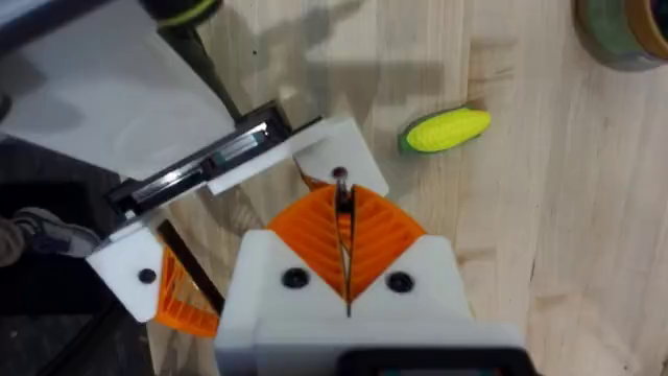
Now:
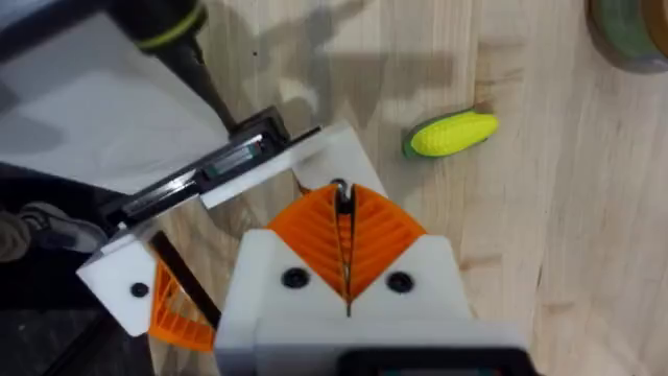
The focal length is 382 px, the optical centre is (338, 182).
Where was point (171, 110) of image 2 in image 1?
[185, 94]
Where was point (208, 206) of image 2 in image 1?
[214, 193]
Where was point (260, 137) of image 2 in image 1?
[264, 125]
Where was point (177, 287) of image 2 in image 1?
[183, 275]
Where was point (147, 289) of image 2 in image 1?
[155, 276]
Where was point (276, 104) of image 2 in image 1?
[277, 98]
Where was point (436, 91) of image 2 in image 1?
[431, 88]
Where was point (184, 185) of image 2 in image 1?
[191, 172]
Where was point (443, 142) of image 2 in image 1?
[437, 138]
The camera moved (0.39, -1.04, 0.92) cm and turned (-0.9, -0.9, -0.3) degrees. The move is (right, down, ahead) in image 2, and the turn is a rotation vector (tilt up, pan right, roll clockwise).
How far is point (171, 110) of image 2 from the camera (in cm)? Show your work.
In image 1: (185, 94)
Lens distortion: small
With the camera's turn undone = (185, 94) rotated by (0.9, 0.9, 0.3) degrees = (192, 87)
Shift in y = 87 - 110 = -23 px
Pixels from centre = 87 - 182 = -95 px
Depth = (focal length · move down - pixels from centre · move ahead) / shift = (382 · (-1.04) - (-95) · 0.92) / (-23) = (-397.28 - (-87.4)) / (-23) = -309.88 / (-23) = 13.5 cm
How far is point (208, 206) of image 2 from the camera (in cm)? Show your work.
In image 1: (214, 193)
Lens distortion: small
With the camera's turn undone = (214, 193) rotated by (0.9, 0.9, 0.3) degrees = (221, 186)
Shift in y = 186 - 206 = -20 px
Pixels from centre = 186 - 182 = 4 px
Depth = (focal length · move down - pixels from centre · move ahead) / shift = (382 · (-1.04) - 4 · 0.92) / (-20) = (-397.28 - 3.68) / (-20) = -400.96 / (-20) = 20.0 cm
